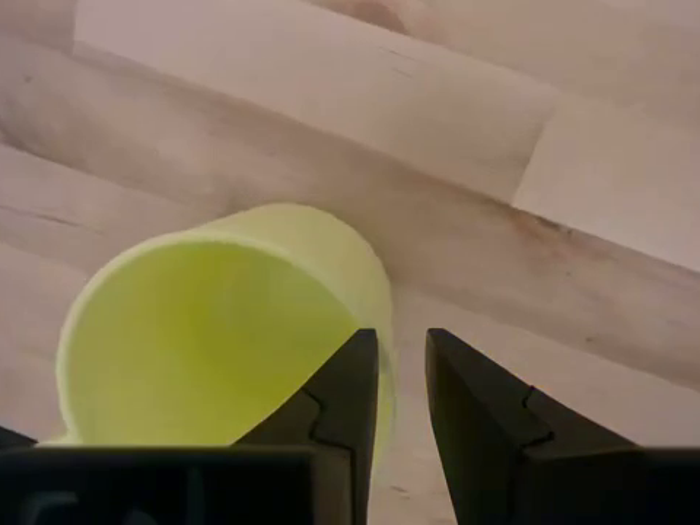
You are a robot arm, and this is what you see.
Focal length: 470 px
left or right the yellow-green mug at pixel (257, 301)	left
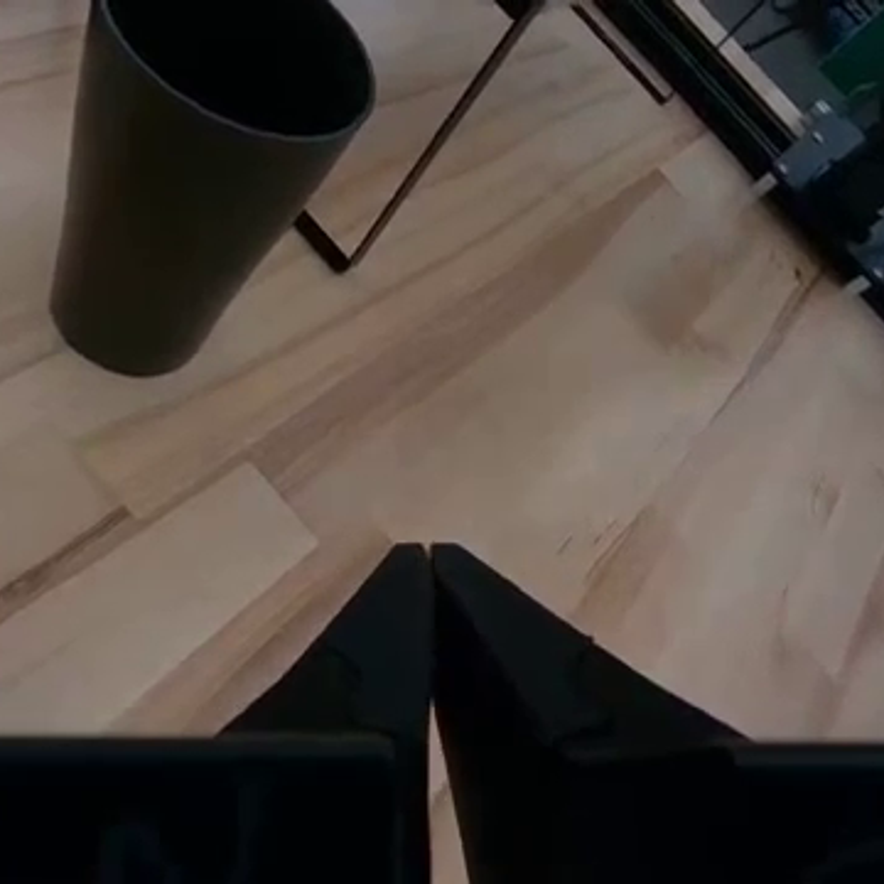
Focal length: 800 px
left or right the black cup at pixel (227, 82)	left
